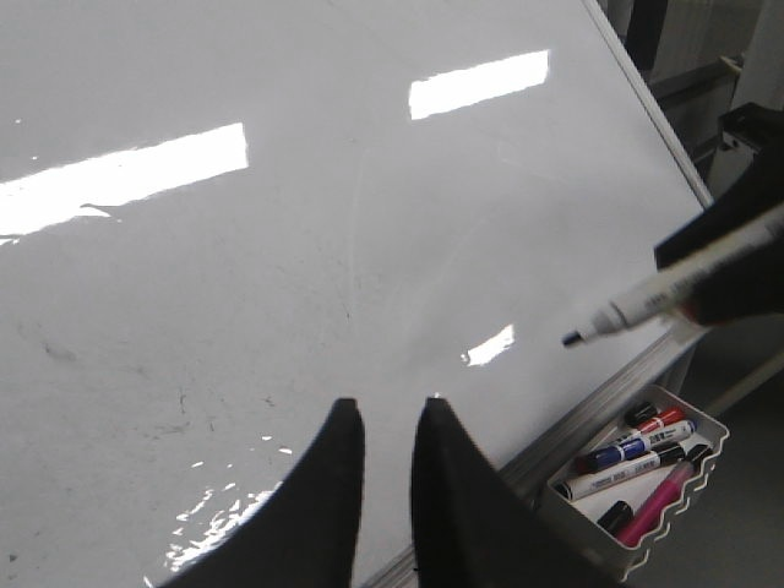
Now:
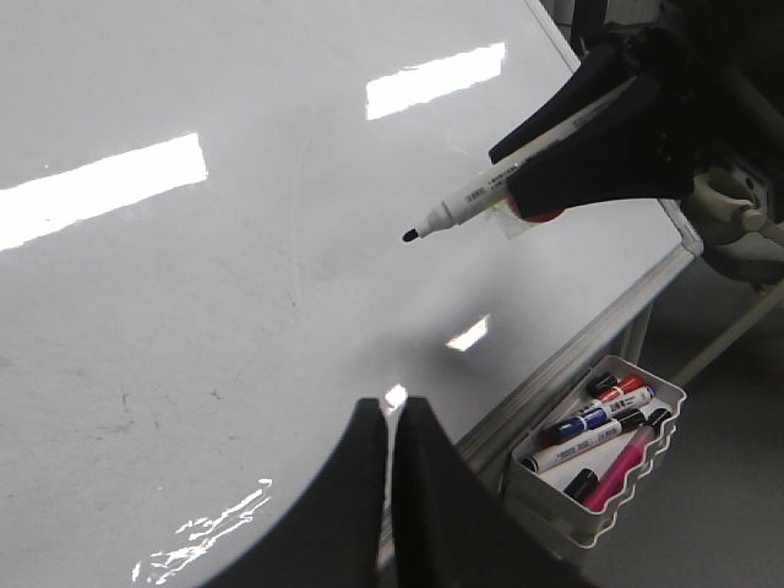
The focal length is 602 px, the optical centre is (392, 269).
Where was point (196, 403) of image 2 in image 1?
[250, 409]
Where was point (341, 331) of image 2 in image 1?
[392, 346]
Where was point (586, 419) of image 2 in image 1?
[623, 449]
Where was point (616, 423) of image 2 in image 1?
[655, 455]
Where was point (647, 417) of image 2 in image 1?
[687, 452]
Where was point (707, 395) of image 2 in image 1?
[740, 426]
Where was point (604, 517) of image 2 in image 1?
[637, 553]
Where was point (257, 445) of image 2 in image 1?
hidden
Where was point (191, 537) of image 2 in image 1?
hidden
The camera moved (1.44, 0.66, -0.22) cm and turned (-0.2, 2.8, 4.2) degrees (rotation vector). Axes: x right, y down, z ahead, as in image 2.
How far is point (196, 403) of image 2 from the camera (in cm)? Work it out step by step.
Same point in image 1: (250, 409)
Lens distortion: small
Without the rotation = (250, 409) rotated by (0.2, -2.8, -4.2) degrees = (229, 420)
Shift in x = 229 - 196 = 33 px
Pixels from centre = 229 - 392 = -163 px
Depth = (focal length * move right - pixels from centre * move ahead) / shift = (602 * 1.44 - (-163) * (-0.22)) / 33 = (866.88 - 35.86) / 33 = 831.02 / 33 = 25.2 cm
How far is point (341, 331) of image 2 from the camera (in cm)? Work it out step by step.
Same point in image 1: (392, 346)
Lens distortion: small
Without the rotation = (392, 346) rotated by (0.2, -2.8, -4.2) degrees = (368, 345)
Shift in x = 368 - 341 = 27 px
Pixels from centre = 368 - 392 = -24 px
Depth = (focal length * move right - pixels from centre * move ahead) / shift = (602 * 1.44 - (-24) * (-0.22)) / 27 = (866.88 - 5.28) / 27 = 861.6 / 27 = 31.9 cm
